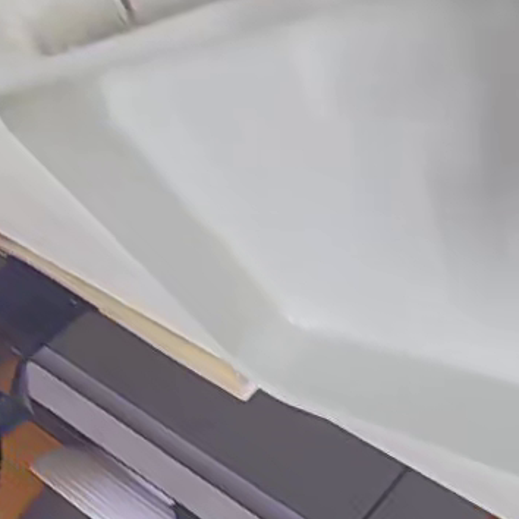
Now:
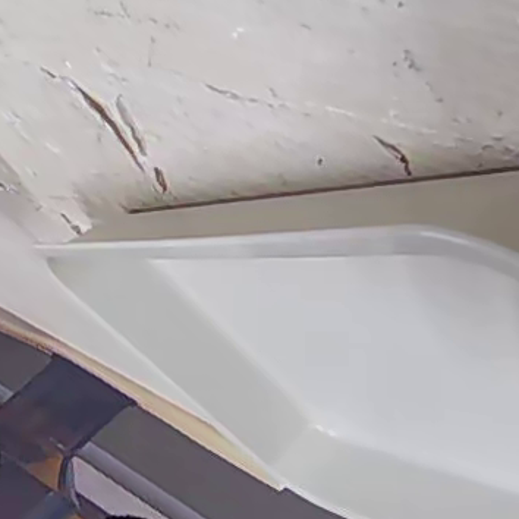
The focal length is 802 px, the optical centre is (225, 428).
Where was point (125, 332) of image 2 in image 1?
[82, 193]
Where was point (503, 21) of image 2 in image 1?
out of view
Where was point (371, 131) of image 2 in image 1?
out of view
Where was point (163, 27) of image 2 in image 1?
out of view
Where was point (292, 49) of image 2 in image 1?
out of view
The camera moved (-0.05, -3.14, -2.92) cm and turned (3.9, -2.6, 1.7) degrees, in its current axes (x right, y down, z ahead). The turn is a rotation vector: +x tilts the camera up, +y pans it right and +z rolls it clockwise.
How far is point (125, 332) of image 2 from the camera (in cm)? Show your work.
Match in image 1: (82, 193)
Lens distortion: small
With the camera's turn undone = (82, 193) rotated by (-3.9, 2.6, -1.7) degrees = (115, 256)
Parallax in y = 256 - 332 = -76 px
Pixels from centre = 256 - 428 = -172 px
Depth = (focal length * move down - pixels from centre * move ahead) / parallax = (802 * (-3.14) - (-172) * (-2.92)) / (-76) = (-2518.28 - 502.24) / (-76) = -3020.52 / (-76) = 39.7 cm
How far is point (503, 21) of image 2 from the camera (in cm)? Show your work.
Match in image 1: out of view, so can't triangulate
Depth by eye ≈ 16.0 cm
